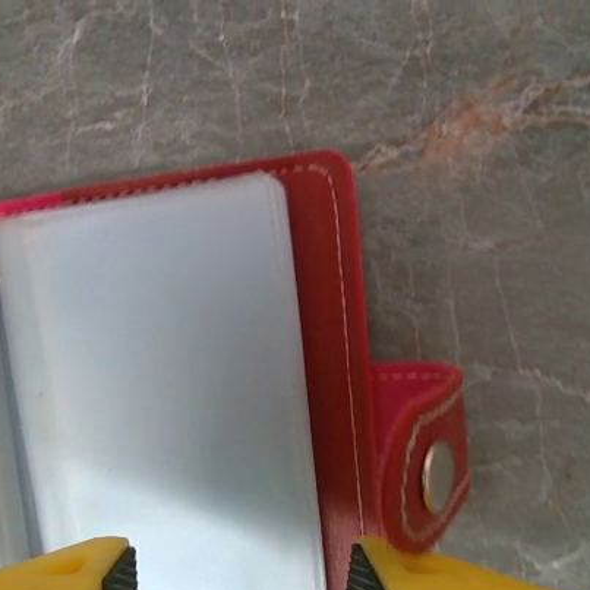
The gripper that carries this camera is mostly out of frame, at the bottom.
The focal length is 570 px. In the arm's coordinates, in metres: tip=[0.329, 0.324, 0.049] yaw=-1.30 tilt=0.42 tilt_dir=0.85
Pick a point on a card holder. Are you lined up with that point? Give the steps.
Card holder: at (330, 337)
Going straight down, the gripper lands at: (266, 513)
Error right in the image ≈ 0.012 m
Error up in the image ≈ 0.035 m
Image right, in the arm's axes = (cos(yaw), sin(yaw)) = (cos(-1.30), sin(-1.30)) = (0.267, -0.964)
Image up, in the arm's axes = (-sin(yaw), cos(yaw)) = (0.964, 0.267)
Move = error right × image right + error up × image up = 0.012 × (0.267, -0.964) + 0.035 × (0.964, 0.267) = (0.037, -0.002) m
Goal = tip + move = (0.329, 0.324) + (0.037, -0.002) = (0.366, 0.322) m
Length of the move = √(0.037² + (-0.002)²) = 0.037 m
Lined up (within 0.02 m)? 0.037 ≥ 0.02, so no
